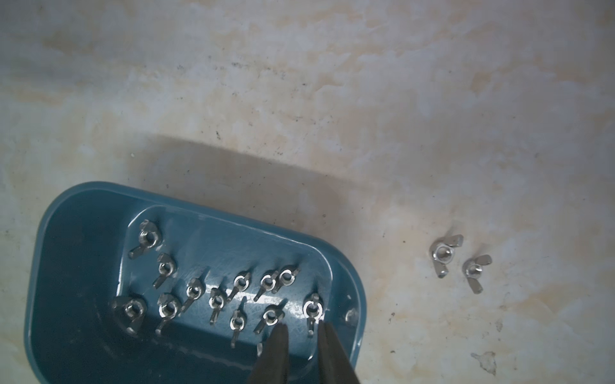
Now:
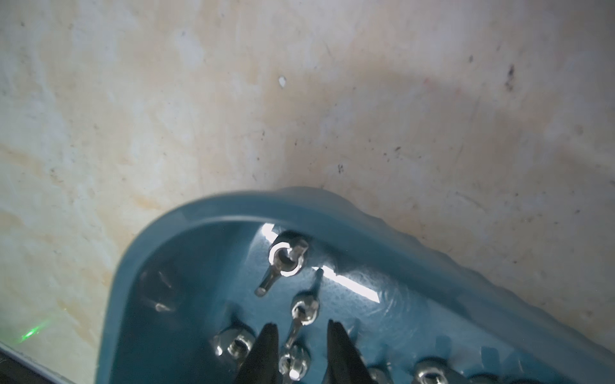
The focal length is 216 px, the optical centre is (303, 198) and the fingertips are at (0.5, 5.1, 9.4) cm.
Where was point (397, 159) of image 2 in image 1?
[189, 175]
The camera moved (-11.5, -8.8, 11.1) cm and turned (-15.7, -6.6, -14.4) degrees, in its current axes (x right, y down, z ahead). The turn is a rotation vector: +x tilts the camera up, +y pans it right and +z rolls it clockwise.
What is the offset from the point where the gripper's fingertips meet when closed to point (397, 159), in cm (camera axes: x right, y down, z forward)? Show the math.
In image 1: (189, 175)
Lens distortion: small
Without the rotation = (189, 175) rotated by (15.7, 6.6, 14.4) degrees = (228, 89)
Parallax in x = 228 − 397 = -169 px
Pixels from centre = 228 − 303 = -75 px
Depth = (focal length × move right − pixels from centre × move ahead) / parallax = (216 × (-11.5) − (-75) × 11.1) / (-169) = (-2484 − (-832.5)) / (-169) = -1651.5 / (-169) = 9.8 cm
Right of the camera = (x − centre x) × depth / focal length = (397 − 303) × 9.8 / 216 = 4.3 cm
Down from the camera = (y − centre y) × depth / focal length = (159 − 198) × 9.8 / 216 = -1.8 cm
Offset = (right, down, depth) − fingertips = (4.3, -1.8, 9.8) − (0.5, 5.1, 9.4) = (3.8, -6.9, 0.4) cm
Between the fingers? no
